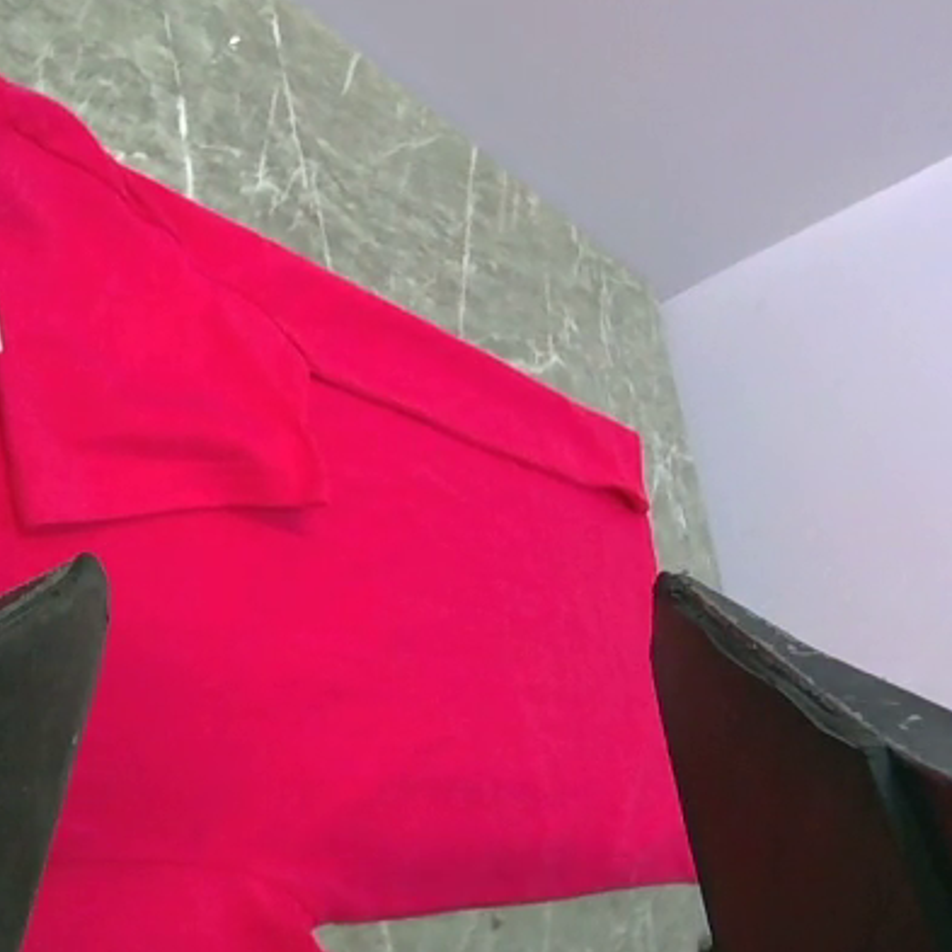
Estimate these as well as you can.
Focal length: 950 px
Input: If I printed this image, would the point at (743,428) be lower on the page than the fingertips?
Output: no
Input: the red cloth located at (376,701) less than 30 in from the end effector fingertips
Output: yes
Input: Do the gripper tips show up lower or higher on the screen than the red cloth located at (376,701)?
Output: higher
